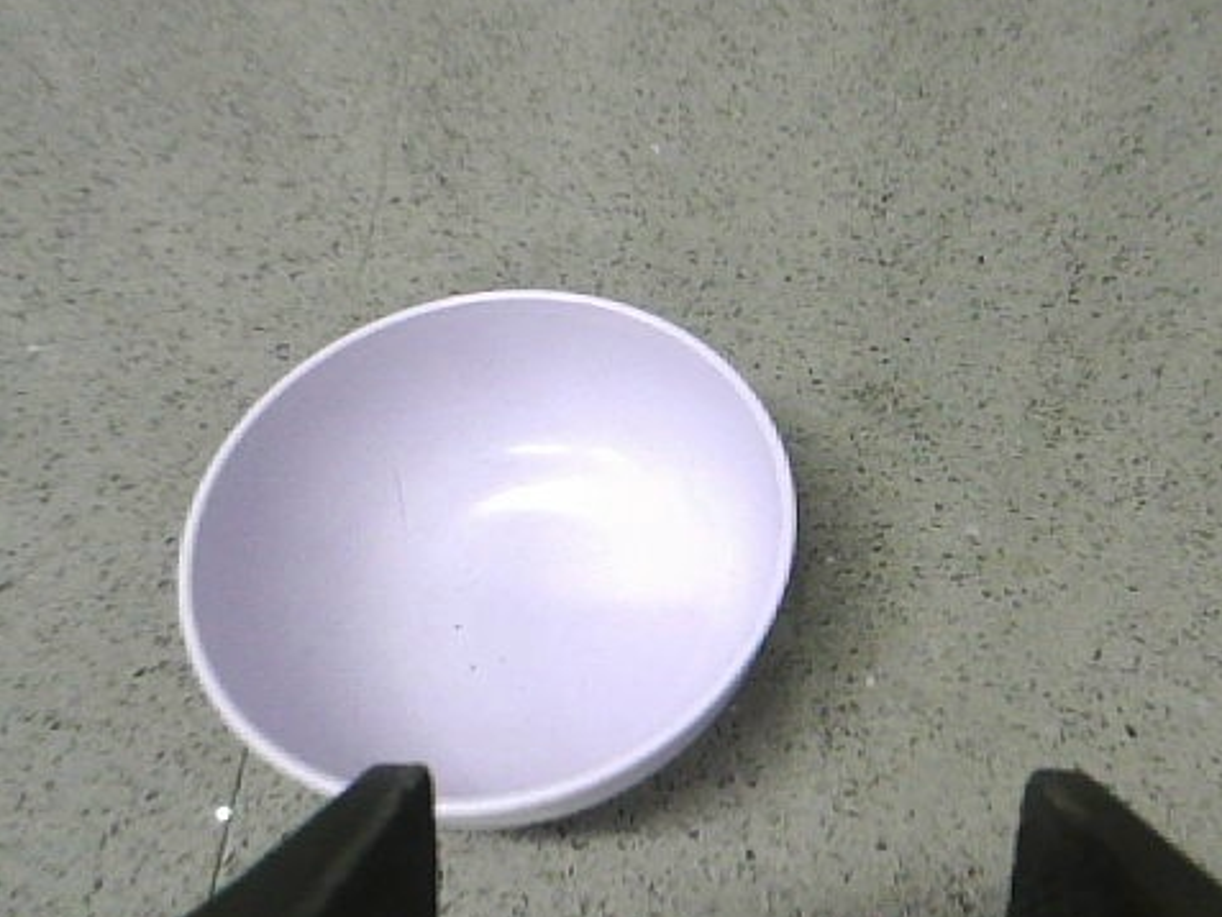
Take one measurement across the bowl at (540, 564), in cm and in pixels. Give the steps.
Physical size ≈ 13.3 cm
Edges: (201, 483), (772, 620)
Size in pixels = √((772 − 201)² + (620 − 483)²) = 587 px
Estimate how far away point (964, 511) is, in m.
0.342
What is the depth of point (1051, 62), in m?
0.444
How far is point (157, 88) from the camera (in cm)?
45.7
